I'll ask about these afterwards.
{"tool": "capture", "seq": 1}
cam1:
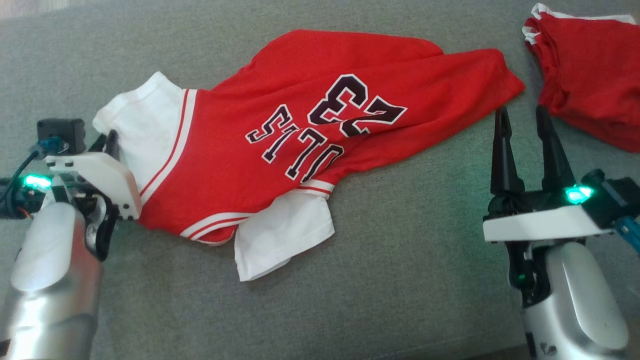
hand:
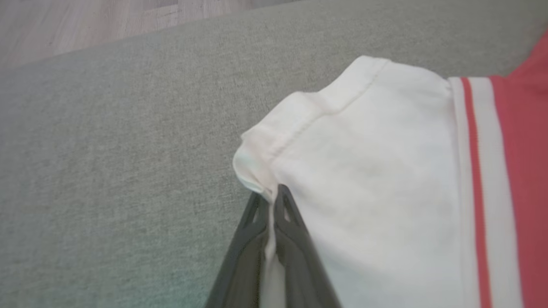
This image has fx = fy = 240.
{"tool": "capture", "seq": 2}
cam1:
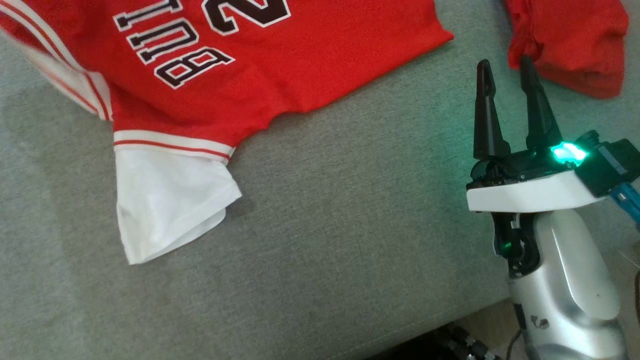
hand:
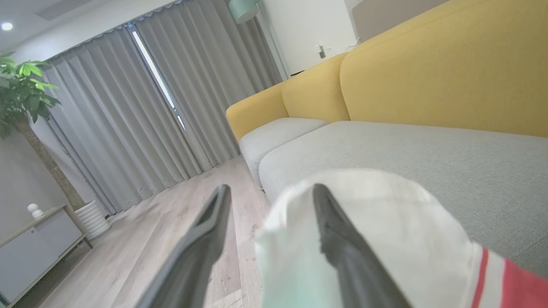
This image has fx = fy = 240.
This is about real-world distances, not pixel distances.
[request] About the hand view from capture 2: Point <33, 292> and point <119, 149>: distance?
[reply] 176.5 cm.
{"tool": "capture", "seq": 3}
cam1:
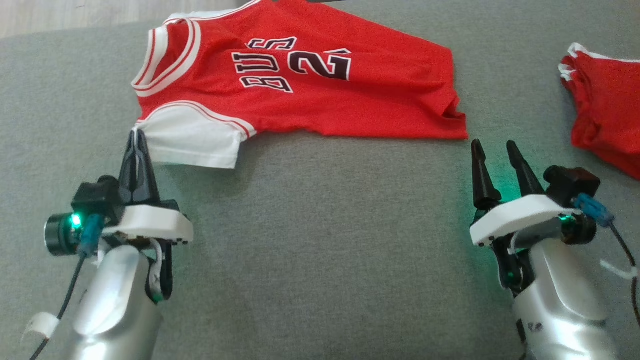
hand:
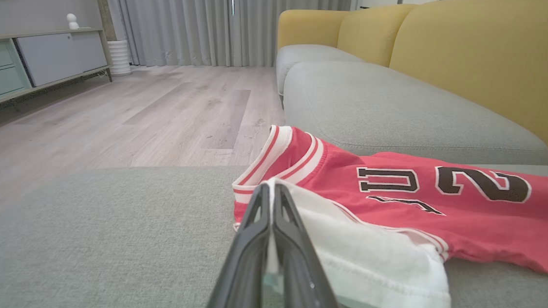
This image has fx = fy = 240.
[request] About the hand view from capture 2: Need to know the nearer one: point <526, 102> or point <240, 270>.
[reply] Point <526, 102>.
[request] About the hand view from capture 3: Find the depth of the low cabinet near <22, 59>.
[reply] 148.0 cm.
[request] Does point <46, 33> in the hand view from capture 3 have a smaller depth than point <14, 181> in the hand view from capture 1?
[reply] No.
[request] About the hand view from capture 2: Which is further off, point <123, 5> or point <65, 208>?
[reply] Point <123, 5>.
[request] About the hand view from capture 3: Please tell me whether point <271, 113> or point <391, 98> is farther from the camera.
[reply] Point <271, 113>.
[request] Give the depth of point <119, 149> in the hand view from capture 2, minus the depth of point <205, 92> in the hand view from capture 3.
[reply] 89.4 cm.
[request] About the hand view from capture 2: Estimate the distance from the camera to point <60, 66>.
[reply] 274.7 cm.
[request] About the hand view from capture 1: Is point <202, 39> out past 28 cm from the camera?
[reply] No.
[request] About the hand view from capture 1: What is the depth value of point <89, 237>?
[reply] 9.7 cm.
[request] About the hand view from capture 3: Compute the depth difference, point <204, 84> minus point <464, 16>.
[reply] 146.1 cm.
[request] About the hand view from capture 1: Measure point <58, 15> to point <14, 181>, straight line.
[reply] 115.6 cm.
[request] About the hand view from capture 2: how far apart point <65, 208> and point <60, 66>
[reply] 180.7 cm.
